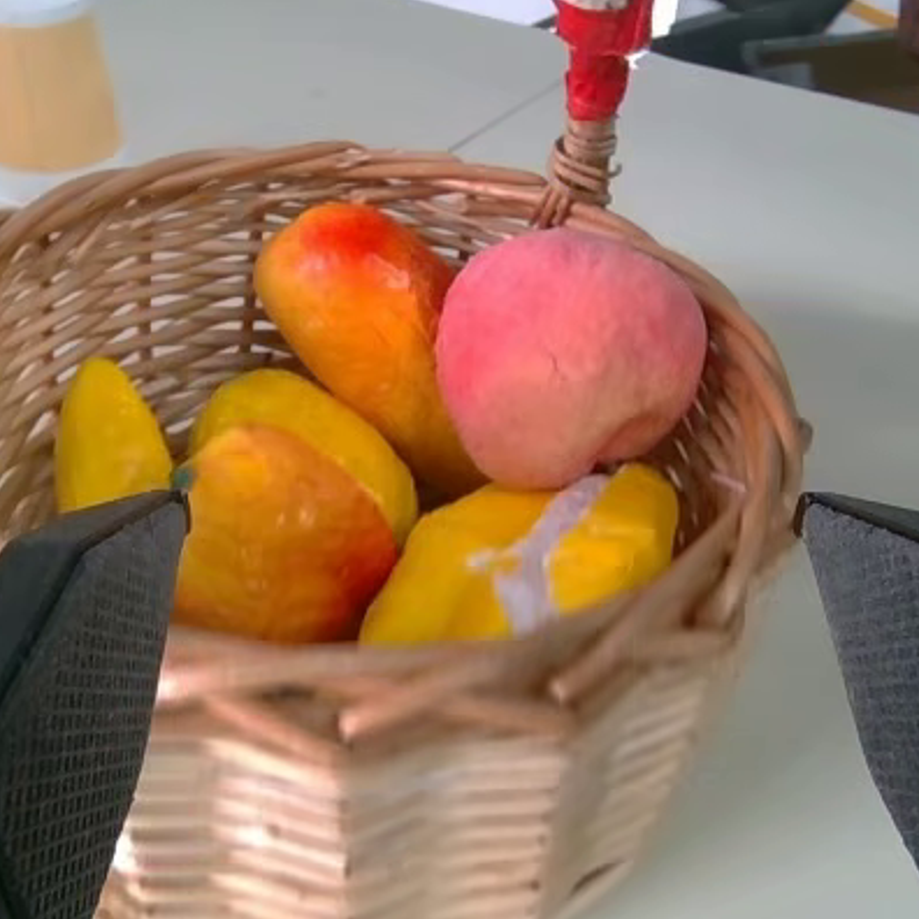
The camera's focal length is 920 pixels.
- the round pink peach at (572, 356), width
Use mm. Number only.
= 64
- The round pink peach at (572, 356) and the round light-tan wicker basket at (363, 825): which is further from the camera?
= round pink peach
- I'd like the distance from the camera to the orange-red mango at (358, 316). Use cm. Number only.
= 24.7
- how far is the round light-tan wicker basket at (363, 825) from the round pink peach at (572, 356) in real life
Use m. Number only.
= 0.110
